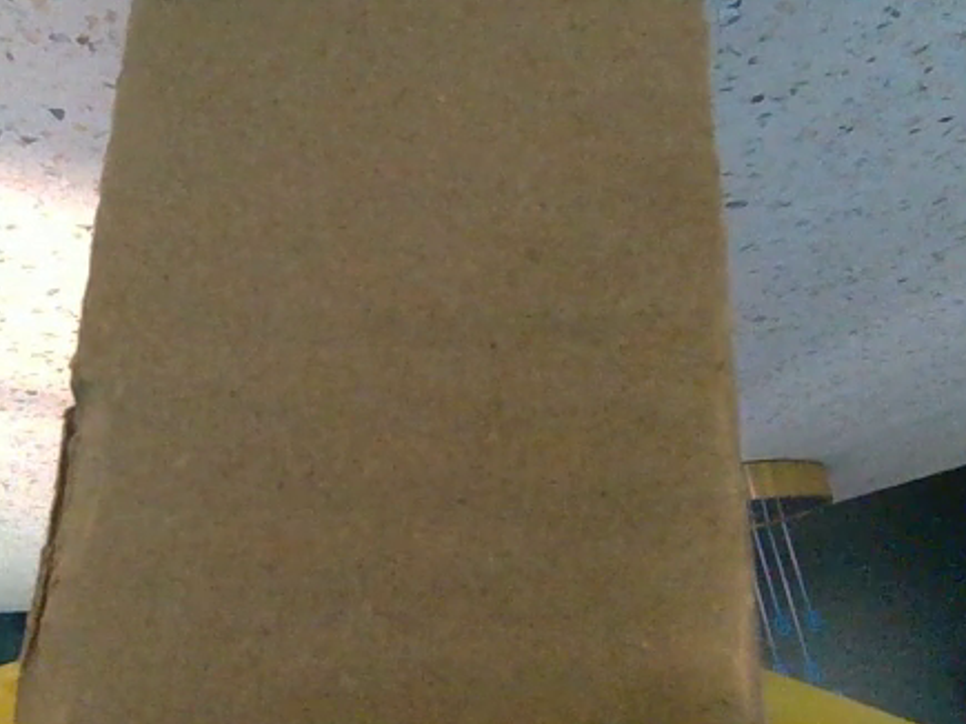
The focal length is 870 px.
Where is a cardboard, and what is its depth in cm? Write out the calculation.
Location: (391, 622)
Edges: (74, 374), (729, 374)
Span in pixels = 729 - 74 = 655 px
Real span ~ 4.8 cm
Depth = focal length * real span / span in pixels = 870 * 4.8 / 655 = 6.4 cm
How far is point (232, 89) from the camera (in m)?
0.069
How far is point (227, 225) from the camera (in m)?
0.066
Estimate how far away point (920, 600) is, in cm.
60.8
